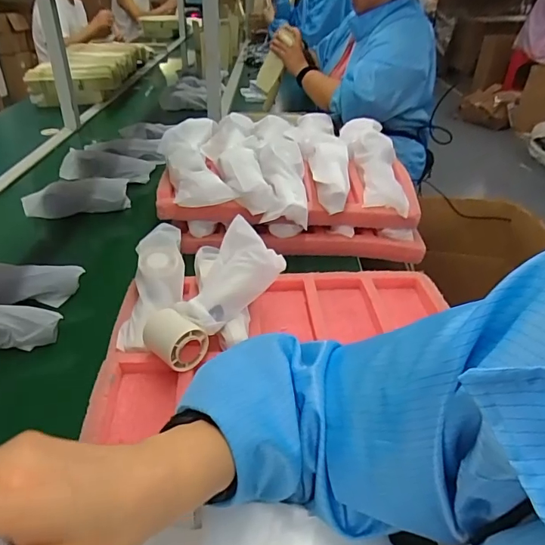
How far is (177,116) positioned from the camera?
1456 mm

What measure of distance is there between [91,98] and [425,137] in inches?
41.53

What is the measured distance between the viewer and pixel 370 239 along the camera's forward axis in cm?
74.6

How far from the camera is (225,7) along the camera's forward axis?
2022mm

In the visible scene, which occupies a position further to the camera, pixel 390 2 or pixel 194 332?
pixel 390 2

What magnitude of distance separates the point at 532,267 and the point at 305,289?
1.359 feet

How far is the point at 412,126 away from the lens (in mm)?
1356

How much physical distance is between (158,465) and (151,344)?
24.9 centimetres

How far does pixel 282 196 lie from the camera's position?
0.677 m

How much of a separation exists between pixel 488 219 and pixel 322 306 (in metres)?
0.963

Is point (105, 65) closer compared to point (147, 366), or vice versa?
point (147, 366)

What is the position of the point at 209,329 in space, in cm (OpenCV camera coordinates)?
(-7.2, 6.4, 49.8)

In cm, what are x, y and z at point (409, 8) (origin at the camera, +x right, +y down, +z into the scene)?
(35.6, -69.6, 123.3)

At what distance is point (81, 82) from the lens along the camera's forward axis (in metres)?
1.347

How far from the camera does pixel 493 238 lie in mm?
1379

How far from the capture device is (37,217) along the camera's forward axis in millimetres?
810

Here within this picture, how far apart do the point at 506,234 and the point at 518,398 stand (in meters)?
1.320

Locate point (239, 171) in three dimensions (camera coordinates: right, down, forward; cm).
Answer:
(-5.5, -15.9, 71.6)

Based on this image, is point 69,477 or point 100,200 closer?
point 69,477

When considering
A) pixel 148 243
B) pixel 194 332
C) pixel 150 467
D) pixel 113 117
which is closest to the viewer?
pixel 150 467

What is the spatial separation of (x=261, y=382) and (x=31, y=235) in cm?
65.9

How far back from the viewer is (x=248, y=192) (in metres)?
0.667

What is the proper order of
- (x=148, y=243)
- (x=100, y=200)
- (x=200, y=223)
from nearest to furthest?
(x=148, y=243)
(x=200, y=223)
(x=100, y=200)
